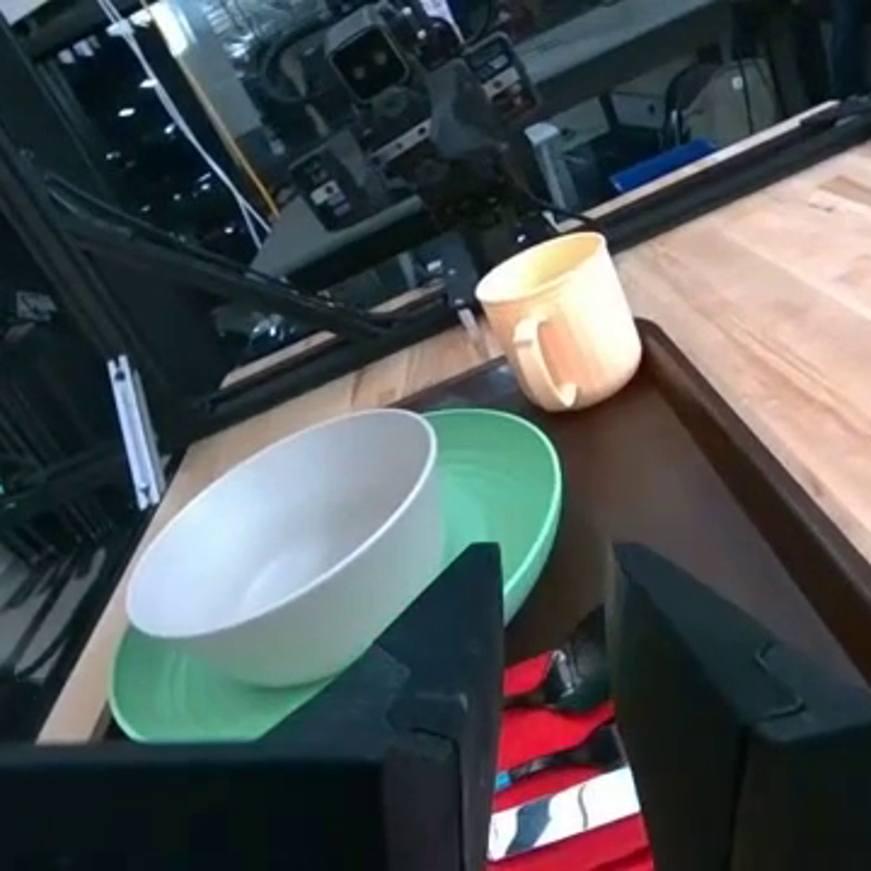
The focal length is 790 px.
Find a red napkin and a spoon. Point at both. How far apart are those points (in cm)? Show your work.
Red napkin: pixel (543, 734), depth ≈ 29.3 cm
Spoon: pixel (569, 690), depth ≈ 29.9 cm
Offset in the image plane ≈ 1.8 cm
Depth offset = 29.9 - 29.3 = 0.6 cm
Distance = √(offset in the image plane² + depth offset²) = √(1.8² + 0.6²) = 1.9 cm
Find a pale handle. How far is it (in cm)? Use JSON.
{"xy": [526, 335], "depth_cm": 44.1}
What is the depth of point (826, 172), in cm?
68.6
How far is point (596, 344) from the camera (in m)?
0.474
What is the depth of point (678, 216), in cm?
73.5
